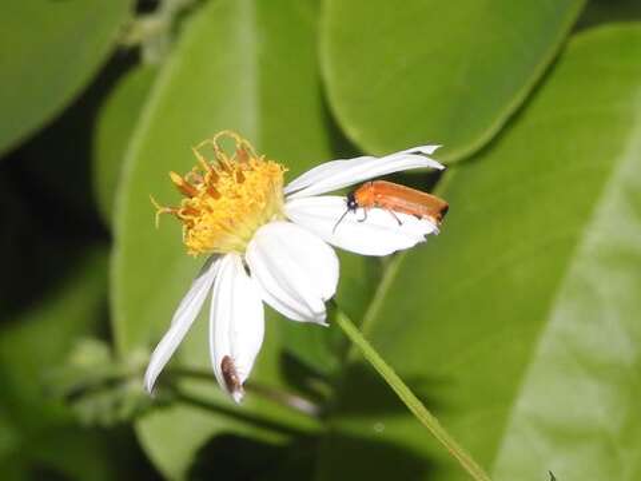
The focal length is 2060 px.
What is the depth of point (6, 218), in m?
0.27
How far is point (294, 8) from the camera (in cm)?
21.3
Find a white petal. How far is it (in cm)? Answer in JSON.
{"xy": [358, 171], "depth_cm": 17.0}
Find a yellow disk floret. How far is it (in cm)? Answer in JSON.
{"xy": [227, 197], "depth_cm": 18.3}
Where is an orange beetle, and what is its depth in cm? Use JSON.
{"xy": [395, 202], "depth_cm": 16.6}
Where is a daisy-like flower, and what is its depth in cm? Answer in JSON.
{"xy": [273, 246], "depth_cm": 17.0}
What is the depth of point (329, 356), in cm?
20.7
